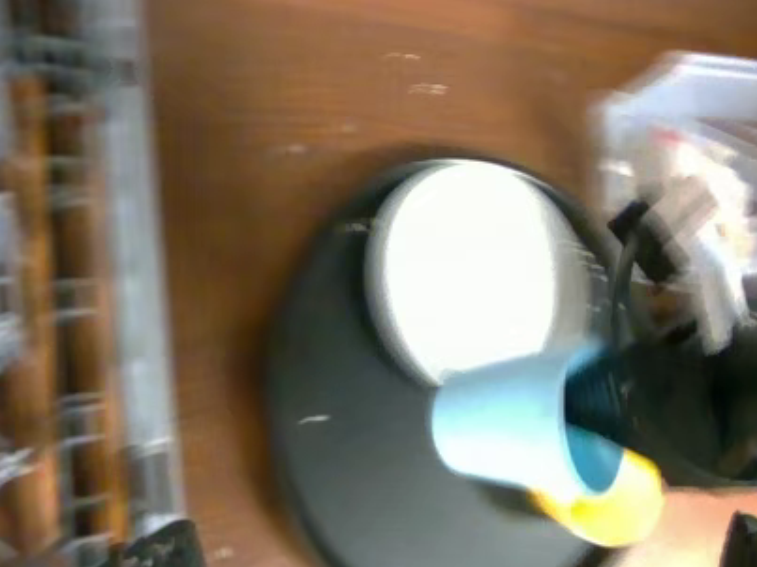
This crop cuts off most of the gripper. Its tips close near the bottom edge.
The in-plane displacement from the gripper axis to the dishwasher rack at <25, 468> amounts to 22.0 centimetres left and 12.0 centimetres down.
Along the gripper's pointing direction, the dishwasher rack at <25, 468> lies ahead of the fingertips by 17.0 centimetres.
